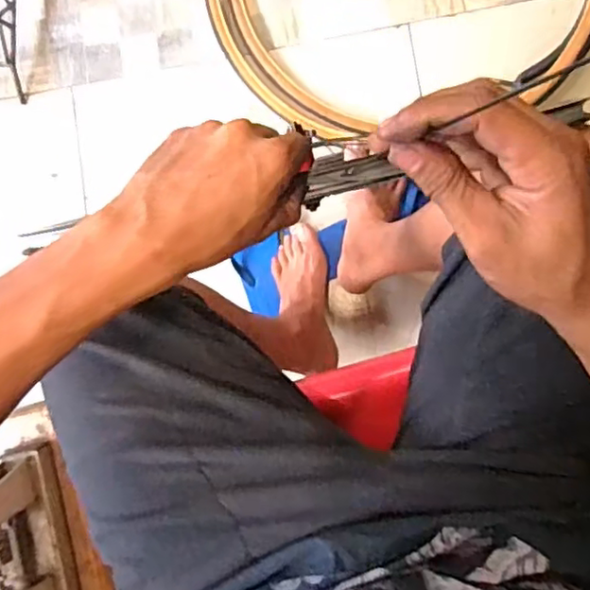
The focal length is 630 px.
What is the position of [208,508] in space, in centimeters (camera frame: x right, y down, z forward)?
(-6.7, 16.1, 52.1)

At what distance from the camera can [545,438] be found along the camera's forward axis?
1.618 ft

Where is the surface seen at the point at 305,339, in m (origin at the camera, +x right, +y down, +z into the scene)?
(0.016, 0.059, 0.904)

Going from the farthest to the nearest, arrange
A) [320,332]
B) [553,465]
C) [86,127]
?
[86,127], [320,332], [553,465]

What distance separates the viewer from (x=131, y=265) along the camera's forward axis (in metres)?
0.332

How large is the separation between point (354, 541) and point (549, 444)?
6.38 inches

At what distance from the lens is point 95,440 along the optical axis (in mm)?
547

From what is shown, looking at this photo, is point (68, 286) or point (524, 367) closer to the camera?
point (68, 286)

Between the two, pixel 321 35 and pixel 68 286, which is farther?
pixel 321 35

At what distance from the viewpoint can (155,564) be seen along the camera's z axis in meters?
0.534

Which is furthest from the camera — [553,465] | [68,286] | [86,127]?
[86,127]

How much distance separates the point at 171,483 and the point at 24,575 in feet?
2.027

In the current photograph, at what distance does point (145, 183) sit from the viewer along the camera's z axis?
0.344m

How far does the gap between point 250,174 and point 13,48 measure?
91.1cm

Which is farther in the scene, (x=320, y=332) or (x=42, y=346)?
(x=320, y=332)

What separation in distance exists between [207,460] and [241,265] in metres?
0.541

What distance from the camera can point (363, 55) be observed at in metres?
1.005

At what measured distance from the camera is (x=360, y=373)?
64.3cm

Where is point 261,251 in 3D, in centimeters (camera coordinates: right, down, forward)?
(-5.5, -7.6, 104.1)

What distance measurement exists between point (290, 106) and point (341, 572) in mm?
743

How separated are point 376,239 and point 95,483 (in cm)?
48.6

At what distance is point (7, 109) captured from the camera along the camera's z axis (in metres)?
1.090

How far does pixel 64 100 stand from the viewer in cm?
107.5
